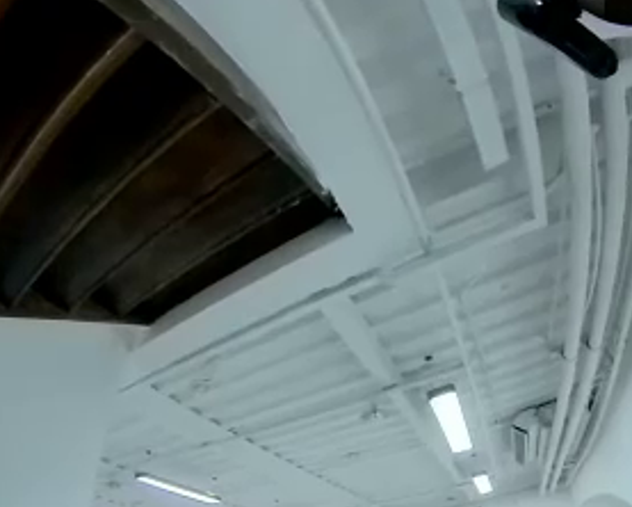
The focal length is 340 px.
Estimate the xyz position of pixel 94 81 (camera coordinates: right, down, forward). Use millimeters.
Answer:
(-470, -406, 699)

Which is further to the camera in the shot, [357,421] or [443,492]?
[443,492]

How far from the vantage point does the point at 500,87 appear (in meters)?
1.312

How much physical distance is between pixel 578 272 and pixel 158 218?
1754 mm

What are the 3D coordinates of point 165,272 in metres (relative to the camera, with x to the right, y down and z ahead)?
(-0.670, 0.063, 1.498)

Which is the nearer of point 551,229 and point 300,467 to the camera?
point 551,229

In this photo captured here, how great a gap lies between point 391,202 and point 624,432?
2.804 meters

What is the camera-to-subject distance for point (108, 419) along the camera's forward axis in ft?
4.667

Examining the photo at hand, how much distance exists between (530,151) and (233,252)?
50.80 inches

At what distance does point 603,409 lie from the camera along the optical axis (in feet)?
7.160

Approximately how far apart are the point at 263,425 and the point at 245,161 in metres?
2.521

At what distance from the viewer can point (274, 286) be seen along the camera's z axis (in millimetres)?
1554

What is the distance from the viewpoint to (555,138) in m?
1.290

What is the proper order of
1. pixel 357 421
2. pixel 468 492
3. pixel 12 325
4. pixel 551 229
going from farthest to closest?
pixel 468 492, pixel 357 421, pixel 551 229, pixel 12 325

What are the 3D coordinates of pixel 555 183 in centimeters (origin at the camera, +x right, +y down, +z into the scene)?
(101.0, -35.5, 136.8)

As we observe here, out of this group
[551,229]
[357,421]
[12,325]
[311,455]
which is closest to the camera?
[12,325]

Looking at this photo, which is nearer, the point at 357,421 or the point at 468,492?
the point at 357,421

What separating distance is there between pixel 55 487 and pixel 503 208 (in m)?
2.223

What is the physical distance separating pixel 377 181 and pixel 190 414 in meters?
2.432

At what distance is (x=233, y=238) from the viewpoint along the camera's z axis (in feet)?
4.662

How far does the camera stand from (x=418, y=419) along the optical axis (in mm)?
2431

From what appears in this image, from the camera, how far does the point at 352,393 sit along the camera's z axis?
8.287 feet

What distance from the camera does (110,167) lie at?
0.910 meters
